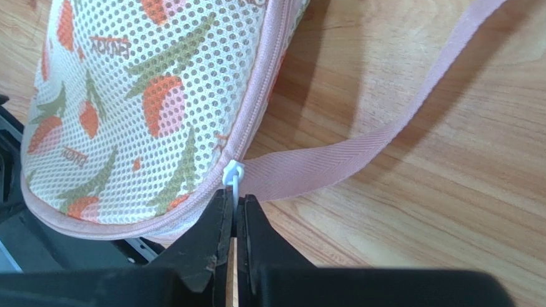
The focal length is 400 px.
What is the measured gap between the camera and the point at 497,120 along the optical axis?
14.0 centimetres

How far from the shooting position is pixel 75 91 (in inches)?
7.47

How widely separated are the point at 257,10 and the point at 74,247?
0.272 meters

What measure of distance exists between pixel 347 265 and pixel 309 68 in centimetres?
8.8

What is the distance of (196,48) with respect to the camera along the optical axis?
15.2 centimetres

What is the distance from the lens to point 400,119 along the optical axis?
0.158 meters

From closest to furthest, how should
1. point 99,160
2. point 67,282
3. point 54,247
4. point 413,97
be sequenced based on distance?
point 67,282 < point 413,97 < point 99,160 < point 54,247

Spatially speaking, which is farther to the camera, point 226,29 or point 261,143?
point 261,143

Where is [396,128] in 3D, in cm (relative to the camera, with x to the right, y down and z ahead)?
(4.7, -1.0, 15.9)

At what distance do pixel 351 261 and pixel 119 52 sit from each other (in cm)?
13.5

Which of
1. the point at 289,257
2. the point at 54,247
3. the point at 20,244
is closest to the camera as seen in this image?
the point at 289,257

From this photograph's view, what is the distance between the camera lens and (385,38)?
0.522ft

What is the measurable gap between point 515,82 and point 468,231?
54mm

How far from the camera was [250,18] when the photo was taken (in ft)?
0.471

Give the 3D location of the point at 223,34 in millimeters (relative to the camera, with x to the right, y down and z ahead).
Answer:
(-19, -44, 147)

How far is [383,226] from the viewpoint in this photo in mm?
168

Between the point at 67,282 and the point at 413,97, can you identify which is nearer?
the point at 67,282

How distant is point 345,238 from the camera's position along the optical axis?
178mm

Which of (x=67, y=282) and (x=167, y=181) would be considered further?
(x=167, y=181)

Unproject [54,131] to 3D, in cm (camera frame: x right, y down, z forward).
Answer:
(-11.7, -1.2, 20.4)

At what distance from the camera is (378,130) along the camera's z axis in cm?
16.4

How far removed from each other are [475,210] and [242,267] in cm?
10.2

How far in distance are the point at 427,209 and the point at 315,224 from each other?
0.050 metres
